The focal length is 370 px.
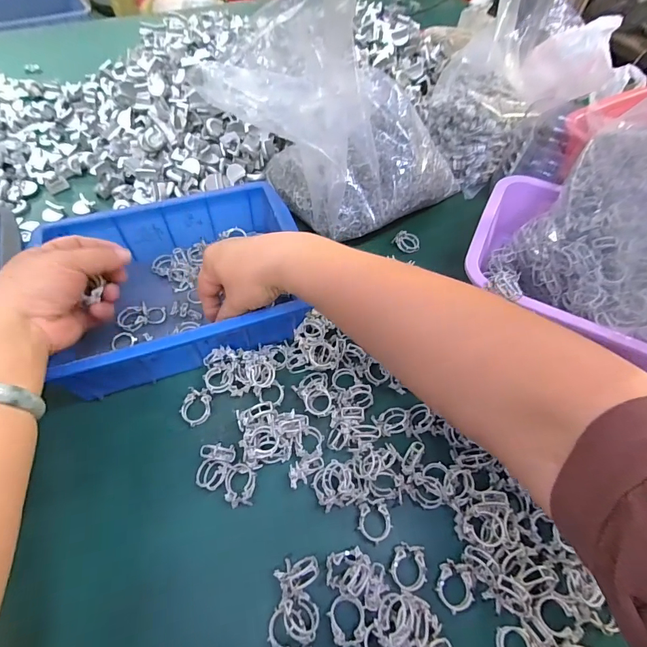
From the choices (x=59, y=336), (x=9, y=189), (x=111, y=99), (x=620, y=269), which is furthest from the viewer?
(x=111, y=99)

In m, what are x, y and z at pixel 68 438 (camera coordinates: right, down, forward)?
(-0.219, 0.099, 0.320)

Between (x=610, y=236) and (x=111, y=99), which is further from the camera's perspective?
(x=111, y=99)

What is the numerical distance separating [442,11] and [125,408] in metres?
0.983

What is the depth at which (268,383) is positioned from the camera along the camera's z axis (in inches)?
13.63

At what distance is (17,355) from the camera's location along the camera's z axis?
23.6 cm

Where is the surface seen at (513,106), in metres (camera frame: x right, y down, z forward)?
(0.254, -0.290, 0.499)

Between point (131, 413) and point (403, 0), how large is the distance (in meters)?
1.007

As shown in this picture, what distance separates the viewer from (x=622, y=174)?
34.3 cm

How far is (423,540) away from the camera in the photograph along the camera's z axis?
0.982ft

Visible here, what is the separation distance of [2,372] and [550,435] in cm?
31.3

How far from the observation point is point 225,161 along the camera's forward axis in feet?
1.610

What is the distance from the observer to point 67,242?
30.9cm

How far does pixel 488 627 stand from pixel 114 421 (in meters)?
0.341

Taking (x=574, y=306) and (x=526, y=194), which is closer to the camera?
(x=574, y=306)

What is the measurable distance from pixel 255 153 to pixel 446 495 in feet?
1.460

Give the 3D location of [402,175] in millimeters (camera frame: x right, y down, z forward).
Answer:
(90, -169, 424)

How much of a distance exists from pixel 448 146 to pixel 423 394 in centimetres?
40.7

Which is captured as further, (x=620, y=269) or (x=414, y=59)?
(x=414, y=59)

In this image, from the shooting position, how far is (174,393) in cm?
35.3

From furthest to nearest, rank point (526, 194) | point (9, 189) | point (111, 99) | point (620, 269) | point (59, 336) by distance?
1. point (111, 99)
2. point (9, 189)
3. point (526, 194)
4. point (620, 269)
5. point (59, 336)

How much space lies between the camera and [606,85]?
535 mm

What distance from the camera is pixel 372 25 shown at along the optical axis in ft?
1.928
